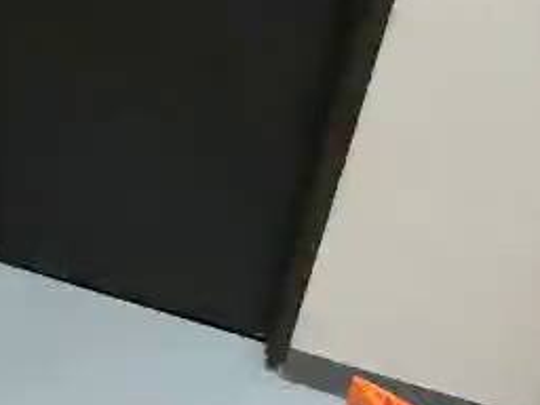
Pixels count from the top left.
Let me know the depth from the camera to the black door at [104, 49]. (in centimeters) 98.3
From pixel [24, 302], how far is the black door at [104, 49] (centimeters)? 66.8
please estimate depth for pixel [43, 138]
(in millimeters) 1102
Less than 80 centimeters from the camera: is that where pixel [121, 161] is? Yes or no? no
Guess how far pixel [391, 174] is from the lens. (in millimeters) 941
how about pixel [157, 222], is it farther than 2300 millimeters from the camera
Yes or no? no
